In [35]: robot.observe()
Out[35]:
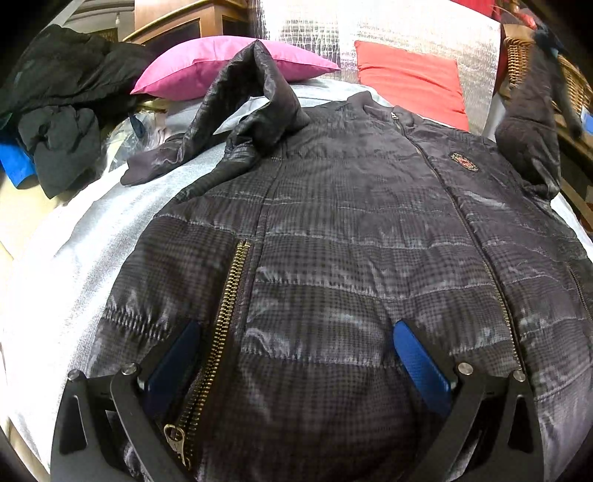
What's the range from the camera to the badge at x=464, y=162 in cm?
around 23.7 centimetres
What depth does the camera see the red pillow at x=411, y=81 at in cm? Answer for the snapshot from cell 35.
around 56.1 centimetres
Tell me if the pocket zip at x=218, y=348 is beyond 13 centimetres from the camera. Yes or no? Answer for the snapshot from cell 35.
no
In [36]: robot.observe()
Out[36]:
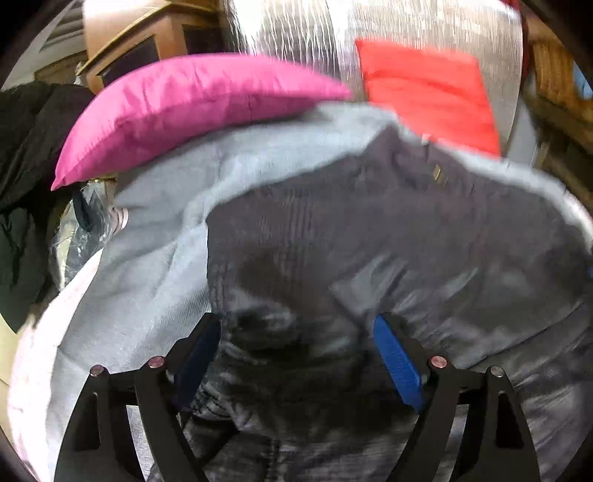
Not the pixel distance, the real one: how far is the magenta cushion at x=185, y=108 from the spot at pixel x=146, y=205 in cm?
around 17.2 centimetres
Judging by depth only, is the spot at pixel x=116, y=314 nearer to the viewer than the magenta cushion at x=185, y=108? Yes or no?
yes
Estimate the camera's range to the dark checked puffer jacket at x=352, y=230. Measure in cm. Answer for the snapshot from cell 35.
around 15.2 centimetres
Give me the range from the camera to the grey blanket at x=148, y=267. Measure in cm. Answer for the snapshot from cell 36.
around 21.3 centimetres
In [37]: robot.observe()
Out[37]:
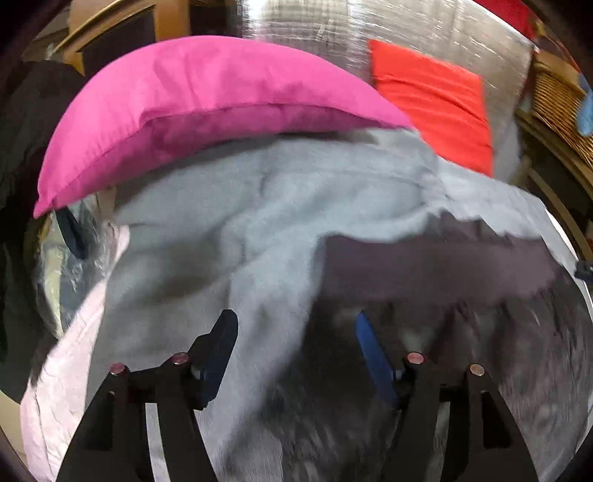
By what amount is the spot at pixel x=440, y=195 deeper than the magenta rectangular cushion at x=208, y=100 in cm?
around 17.7 centimetres
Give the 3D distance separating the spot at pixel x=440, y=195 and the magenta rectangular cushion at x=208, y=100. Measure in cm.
around 35.0 centimetres
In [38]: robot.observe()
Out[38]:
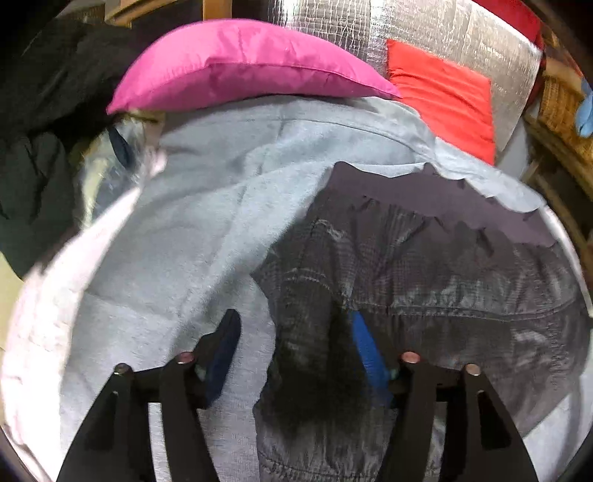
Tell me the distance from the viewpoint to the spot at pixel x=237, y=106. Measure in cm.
around 28.5 centimetres
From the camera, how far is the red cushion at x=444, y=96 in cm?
around 43.7 centimetres
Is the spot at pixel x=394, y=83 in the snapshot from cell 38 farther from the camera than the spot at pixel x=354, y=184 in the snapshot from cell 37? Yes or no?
yes
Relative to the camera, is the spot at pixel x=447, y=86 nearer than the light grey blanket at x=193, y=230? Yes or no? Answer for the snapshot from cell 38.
no
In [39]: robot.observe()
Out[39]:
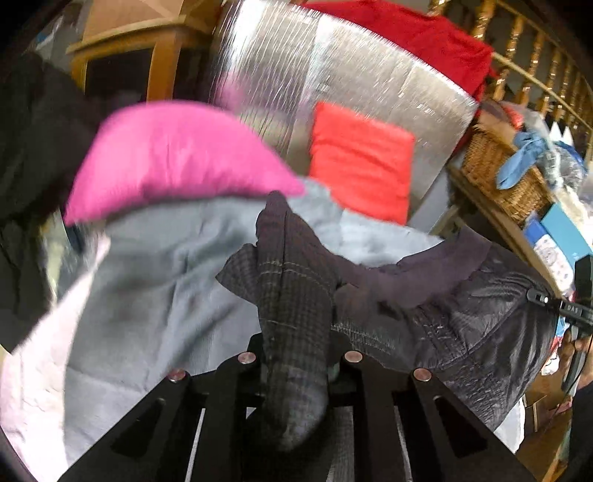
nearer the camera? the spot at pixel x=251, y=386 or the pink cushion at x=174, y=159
the spot at pixel x=251, y=386
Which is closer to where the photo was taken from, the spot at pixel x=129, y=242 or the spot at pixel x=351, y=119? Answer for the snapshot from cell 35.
the spot at pixel x=129, y=242
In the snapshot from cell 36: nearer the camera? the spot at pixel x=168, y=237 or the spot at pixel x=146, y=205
the spot at pixel x=168, y=237
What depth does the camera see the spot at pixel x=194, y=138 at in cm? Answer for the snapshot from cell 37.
around 16.0 centimetres
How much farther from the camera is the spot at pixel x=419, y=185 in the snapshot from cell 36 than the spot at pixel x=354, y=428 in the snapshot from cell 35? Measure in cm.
15.1 centimetres
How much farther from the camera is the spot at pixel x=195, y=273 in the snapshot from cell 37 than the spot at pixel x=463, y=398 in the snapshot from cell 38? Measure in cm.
17.8 centimetres
